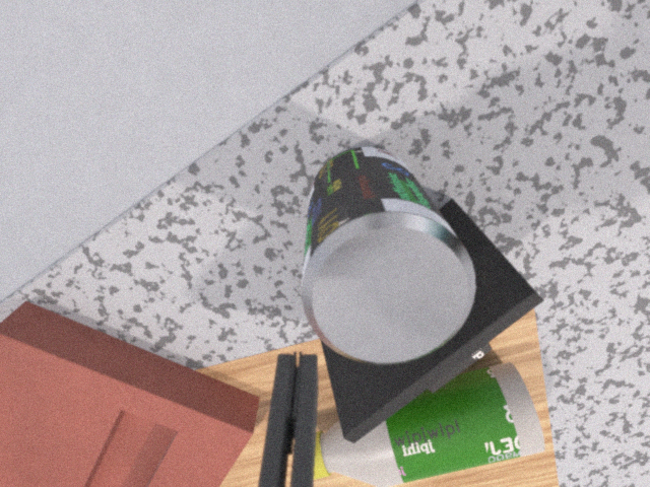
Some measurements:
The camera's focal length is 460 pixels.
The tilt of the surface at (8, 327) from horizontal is 90 degrees.
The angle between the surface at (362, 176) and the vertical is 0 degrees.
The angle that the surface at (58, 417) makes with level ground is 0 degrees.
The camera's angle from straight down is 23 degrees.
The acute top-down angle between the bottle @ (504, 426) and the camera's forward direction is 73 degrees.
